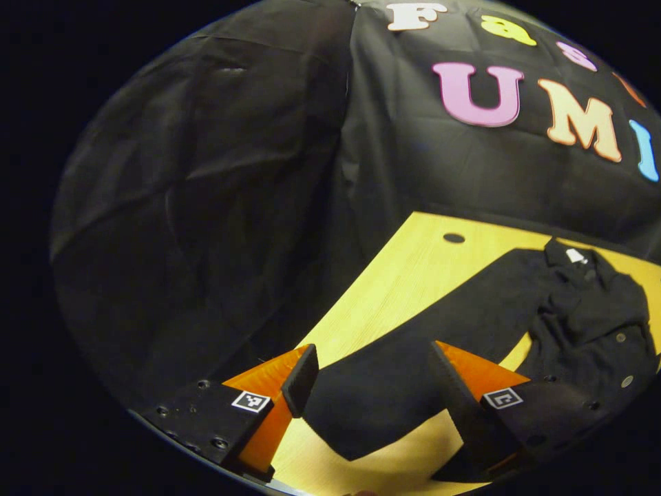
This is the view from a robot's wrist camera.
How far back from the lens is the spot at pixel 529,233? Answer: ~38.8 cm
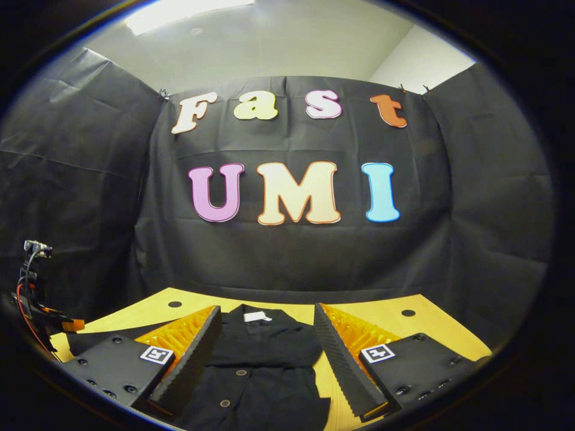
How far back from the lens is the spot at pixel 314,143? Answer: ~87.5 cm
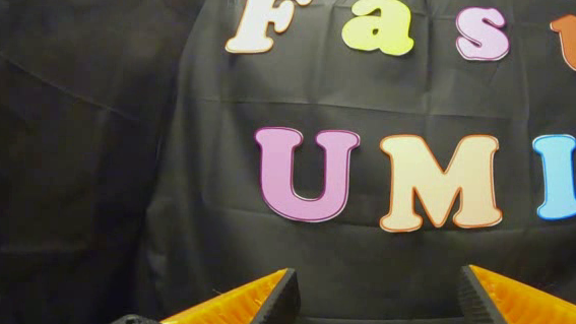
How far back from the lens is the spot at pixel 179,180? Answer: ~98.1 cm
